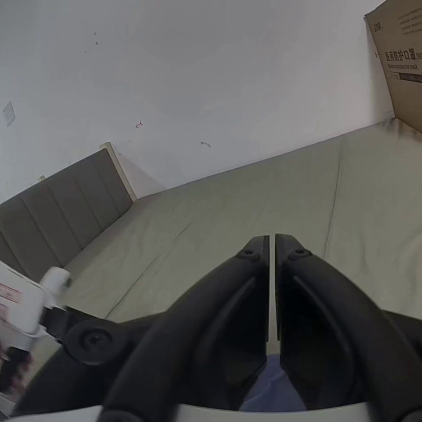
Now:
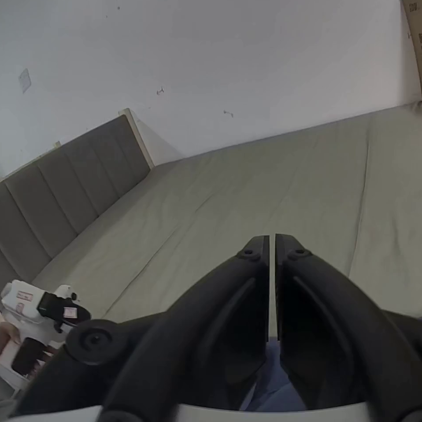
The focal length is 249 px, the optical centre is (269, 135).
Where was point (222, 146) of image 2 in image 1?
[202, 177]
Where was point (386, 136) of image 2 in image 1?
[358, 155]
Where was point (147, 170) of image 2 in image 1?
[130, 203]
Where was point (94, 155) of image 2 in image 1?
[77, 189]
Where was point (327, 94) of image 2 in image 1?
[300, 119]
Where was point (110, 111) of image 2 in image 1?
[91, 147]
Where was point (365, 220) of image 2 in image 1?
[334, 239]
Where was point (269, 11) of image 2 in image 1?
[239, 42]
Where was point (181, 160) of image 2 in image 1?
[162, 192]
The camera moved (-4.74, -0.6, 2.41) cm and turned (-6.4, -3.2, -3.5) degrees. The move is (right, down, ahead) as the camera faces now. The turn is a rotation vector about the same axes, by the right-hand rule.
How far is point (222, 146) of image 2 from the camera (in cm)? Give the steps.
In image 1: (202, 177)
Lens distortion: small
Corrected for the turn = (202, 177) rotated by (6.4, 3.2, 3.5) degrees = (216, 145)
Shift in x = 216 - 222 = -6 px, too small to triangulate
Estimated depth ≈ 130.0 cm
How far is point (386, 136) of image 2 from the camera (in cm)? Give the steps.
In image 1: (358, 155)
Lens distortion: too large to triangulate
Estimated depth ≈ 80.6 cm
